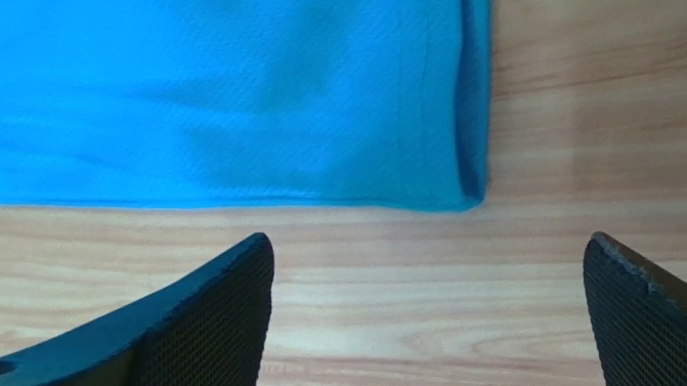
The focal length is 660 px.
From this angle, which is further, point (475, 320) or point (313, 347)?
point (313, 347)

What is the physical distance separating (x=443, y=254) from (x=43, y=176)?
122mm

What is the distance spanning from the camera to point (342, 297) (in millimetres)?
194

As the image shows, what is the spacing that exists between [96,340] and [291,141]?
0.089 meters

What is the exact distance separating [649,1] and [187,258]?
147 mm

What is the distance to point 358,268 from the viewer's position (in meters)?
0.187

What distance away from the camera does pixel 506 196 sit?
6.33 inches

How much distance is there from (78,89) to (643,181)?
151 millimetres

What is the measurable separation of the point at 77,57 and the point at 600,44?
13.6 centimetres

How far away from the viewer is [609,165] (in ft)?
0.484

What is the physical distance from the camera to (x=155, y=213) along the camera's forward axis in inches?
8.01

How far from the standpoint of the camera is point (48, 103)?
7.74 inches

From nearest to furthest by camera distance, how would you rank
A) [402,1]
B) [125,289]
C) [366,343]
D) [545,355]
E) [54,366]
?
[54,366] → [402,1] → [545,355] → [366,343] → [125,289]

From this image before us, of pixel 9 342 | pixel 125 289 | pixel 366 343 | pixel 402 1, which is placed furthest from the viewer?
pixel 9 342

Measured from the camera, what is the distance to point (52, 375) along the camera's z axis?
7.8 cm

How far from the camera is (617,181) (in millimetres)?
149

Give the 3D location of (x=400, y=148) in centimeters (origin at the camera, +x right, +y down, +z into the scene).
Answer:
(1.5, -1.1, 16.2)

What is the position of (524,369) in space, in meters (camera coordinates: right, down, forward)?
(0.052, 0.050, 0.184)

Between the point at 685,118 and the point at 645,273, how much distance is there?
4.8cm

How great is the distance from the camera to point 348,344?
202mm

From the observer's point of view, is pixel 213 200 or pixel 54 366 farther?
pixel 213 200

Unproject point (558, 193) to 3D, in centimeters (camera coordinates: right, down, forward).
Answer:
(5.2, 0.0, 15.5)

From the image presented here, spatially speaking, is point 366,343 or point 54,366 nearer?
point 54,366
